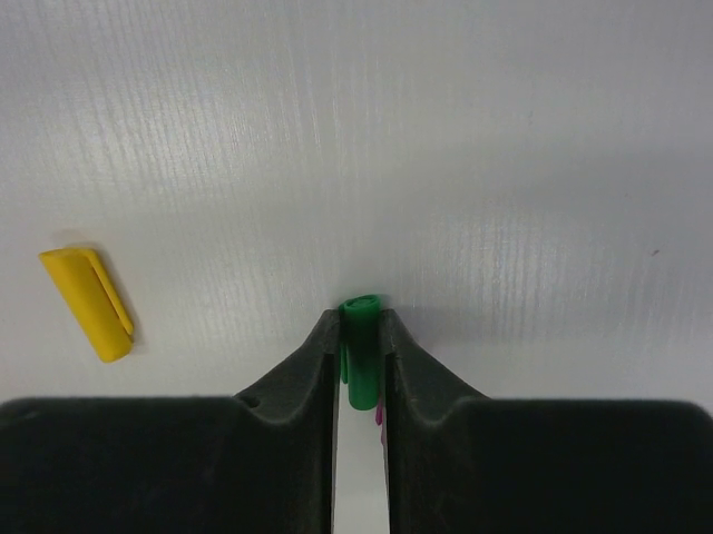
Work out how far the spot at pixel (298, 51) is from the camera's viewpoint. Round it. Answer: Somewhere near 12 centimetres.
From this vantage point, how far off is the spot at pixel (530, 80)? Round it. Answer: Depth: 12 centimetres.
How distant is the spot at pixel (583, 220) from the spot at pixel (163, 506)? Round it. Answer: That's roughly 14 centimetres.
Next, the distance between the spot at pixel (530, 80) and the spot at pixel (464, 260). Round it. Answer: Estimated: 6 centimetres.
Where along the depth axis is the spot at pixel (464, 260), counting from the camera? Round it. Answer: 14 centimetres from the camera.
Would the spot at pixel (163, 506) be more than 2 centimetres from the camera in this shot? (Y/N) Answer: Y
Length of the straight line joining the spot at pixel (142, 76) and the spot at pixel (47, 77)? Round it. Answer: About 3 centimetres apart.
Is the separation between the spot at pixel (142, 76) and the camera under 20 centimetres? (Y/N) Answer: Y
